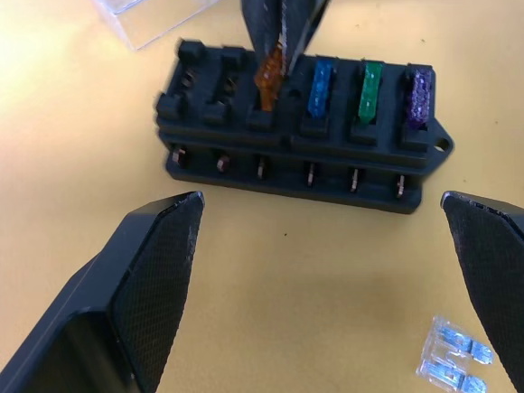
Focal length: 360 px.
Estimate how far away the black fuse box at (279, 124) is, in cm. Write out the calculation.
Real span ≈ 10.3 cm
Endpoints: (157, 112), (453, 143)
Span in pixels = √((453 − 157)² + (143 − 112)²) = 298 px
Distance = focal length × real span ÷ span in pixels = 360 × 10.3 ÷ 298 = 12.4 cm
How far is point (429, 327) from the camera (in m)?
0.106
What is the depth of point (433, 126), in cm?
11.7
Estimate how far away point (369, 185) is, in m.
0.130
